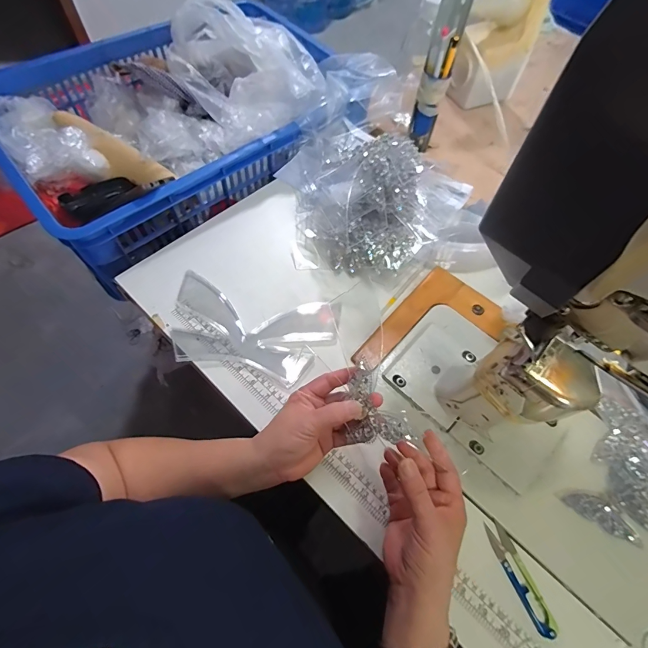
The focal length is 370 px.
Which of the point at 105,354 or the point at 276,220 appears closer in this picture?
the point at 276,220

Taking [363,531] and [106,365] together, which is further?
[106,365]

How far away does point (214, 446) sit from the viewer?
38.8 cm

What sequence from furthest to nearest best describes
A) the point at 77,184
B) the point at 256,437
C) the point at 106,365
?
the point at 106,365
the point at 77,184
the point at 256,437

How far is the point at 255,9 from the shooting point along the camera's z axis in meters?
0.782

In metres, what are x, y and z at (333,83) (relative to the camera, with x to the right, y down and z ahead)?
(0.015, -0.393, 0.607)

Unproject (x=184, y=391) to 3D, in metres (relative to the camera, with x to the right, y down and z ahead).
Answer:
(-0.456, 0.223, 1.218)

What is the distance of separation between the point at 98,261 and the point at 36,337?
1.021 metres

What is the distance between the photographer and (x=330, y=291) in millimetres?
534

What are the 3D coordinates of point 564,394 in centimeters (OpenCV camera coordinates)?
(18.4, 5.4, 28.4)

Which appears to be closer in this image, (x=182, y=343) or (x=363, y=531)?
(x=363, y=531)

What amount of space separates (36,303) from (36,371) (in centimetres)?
26.7

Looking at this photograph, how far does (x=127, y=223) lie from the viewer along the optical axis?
523 millimetres

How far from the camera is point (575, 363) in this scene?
290 mm

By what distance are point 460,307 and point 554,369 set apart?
229 mm

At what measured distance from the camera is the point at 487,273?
1.839ft

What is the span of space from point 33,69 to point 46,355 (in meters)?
0.953

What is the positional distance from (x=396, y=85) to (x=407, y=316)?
0.420m

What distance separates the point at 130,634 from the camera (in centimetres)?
19.8

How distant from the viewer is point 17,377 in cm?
123.3

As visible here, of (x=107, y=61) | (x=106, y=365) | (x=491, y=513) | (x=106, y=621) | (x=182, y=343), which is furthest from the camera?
(x=106, y=365)

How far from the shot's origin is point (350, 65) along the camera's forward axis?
0.649m

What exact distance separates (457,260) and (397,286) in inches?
4.03
